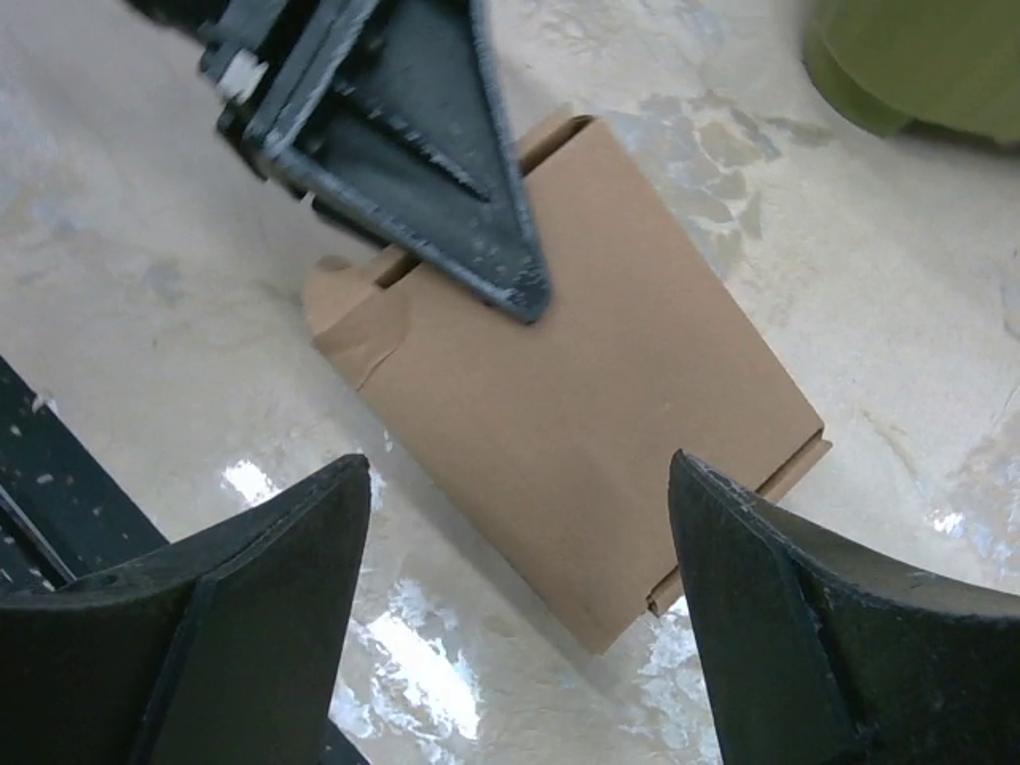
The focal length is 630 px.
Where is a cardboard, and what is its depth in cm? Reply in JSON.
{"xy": [547, 426], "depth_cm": 19.2}
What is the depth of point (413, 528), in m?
0.251
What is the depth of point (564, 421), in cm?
19.3
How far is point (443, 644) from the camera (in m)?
0.240
